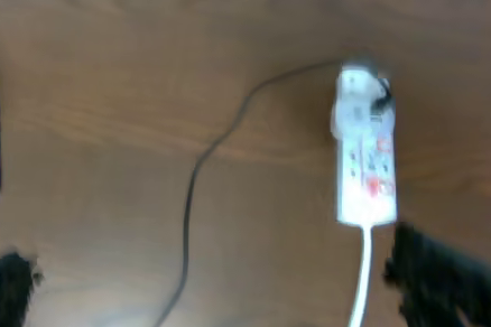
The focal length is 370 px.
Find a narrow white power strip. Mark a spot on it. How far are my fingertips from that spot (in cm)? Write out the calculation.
Where the fingertips would meet: pixel (194, 268), depth ≈ 9.5 cm
Narrow white power strip: pixel (361, 127), depth ≈ 42.9 cm
Ahead = object depth - fingertip depth = 42.9 - 9.5 = 33.4 cm
Right of the fingertips ≈ 19.7 cm
Down from the fingertips ≈ -4.4 cm
Distance = √(ahead² + right² + down²) = √(33.4² + 19.7² + (-4.4)²) = 39.0 cm
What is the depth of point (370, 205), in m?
0.43
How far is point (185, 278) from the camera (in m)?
0.44
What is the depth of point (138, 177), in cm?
48.4
